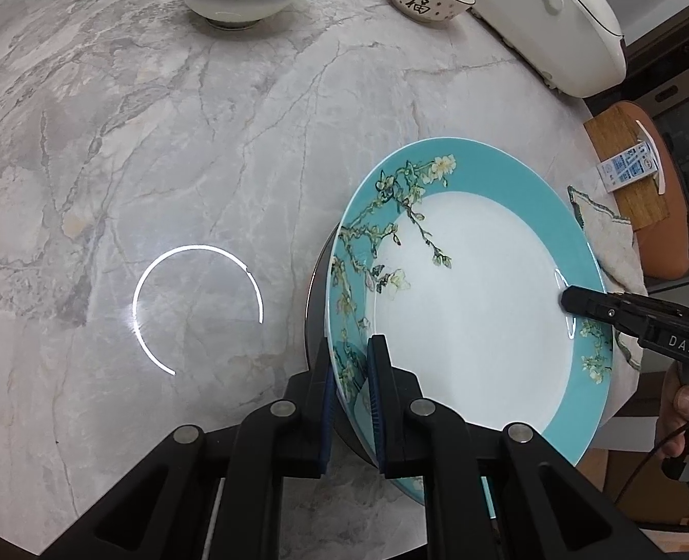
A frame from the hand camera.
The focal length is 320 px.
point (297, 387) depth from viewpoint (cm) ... 9.0
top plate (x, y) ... (470, 316)
